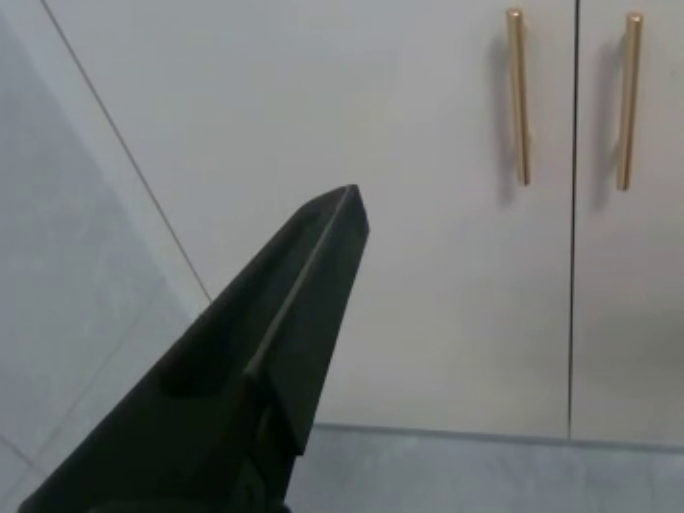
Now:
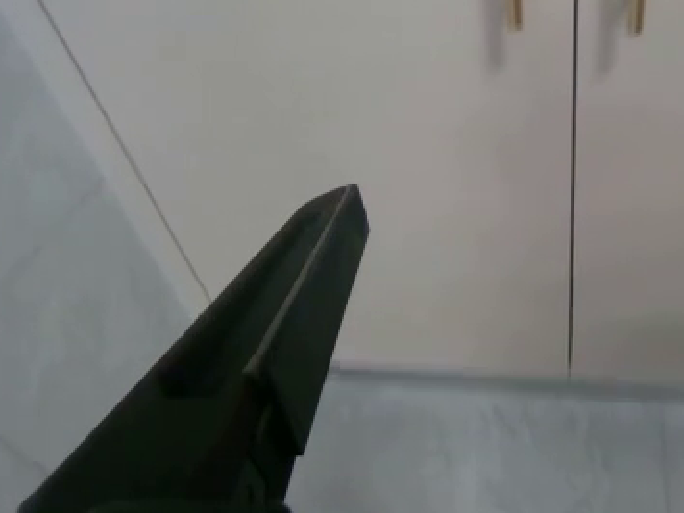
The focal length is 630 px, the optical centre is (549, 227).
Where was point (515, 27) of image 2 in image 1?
[524, 183]
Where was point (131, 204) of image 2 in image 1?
[186, 296]
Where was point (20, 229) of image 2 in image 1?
[97, 327]
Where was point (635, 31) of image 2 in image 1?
[623, 187]
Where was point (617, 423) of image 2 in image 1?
[612, 473]
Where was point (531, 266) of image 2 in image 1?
[535, 350]
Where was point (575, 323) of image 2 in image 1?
[574, 395]
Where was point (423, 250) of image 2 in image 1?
[441, 337]
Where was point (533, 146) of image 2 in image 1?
[538, 262]
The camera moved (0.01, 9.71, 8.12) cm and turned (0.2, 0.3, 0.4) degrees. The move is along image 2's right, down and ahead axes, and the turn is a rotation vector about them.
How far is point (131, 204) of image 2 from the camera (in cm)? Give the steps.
Same point in image 1: (186, 296)
Lens distortion: small
Without the rotation = (186, 296) rotated by (-0.2, -0.3, -0.4) degrees = (182, 301)
Shift in y = 301 - 204 = 97 px
Pixels from centre = 301 - 227 = 74 px
Depth = (focal length · move down - pixels from centre · move ahead) / shift = (630 · 9.71 - 74 · 8.12) / 97 = (6117.3 - 600.88) / 97 = 5516.42 / 97 = 56.9 cm
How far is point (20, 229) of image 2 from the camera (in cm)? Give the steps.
Same point in image 1: (97, 327)
Lens distortion: small
Without the rotation = (97, 327) rotated by (-0.2, -0.3, -0.4) degrees = (92, 333)
Shift in y = 333 - 229 = 104 px
Pixels from centre = 333 - 227 = 106 px
Depth = (focal length · move down - pixels from centre · move ahead) / shift = (630 · 9.71 - 106 · 8.12) / 104 = (6117.3 - 860.72) / 104 = 5256.58 / 104 = 50.5 cm
